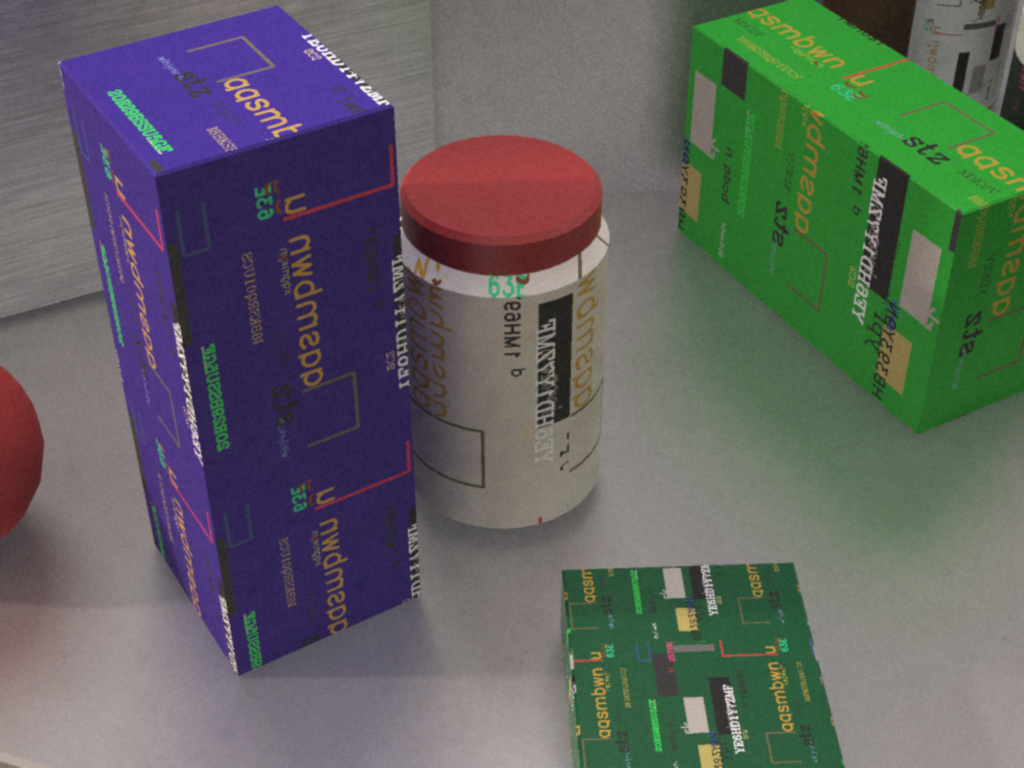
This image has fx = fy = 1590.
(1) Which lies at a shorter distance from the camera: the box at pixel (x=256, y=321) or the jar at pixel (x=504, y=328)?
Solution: The box.
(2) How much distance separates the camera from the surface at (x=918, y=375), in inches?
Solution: ~24 in.
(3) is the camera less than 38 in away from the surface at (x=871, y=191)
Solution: Yes.
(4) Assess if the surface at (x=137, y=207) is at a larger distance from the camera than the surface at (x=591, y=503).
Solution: No.
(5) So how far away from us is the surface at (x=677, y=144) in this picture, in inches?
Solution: ~29 in.
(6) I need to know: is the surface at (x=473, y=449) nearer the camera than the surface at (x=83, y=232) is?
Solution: Yes.
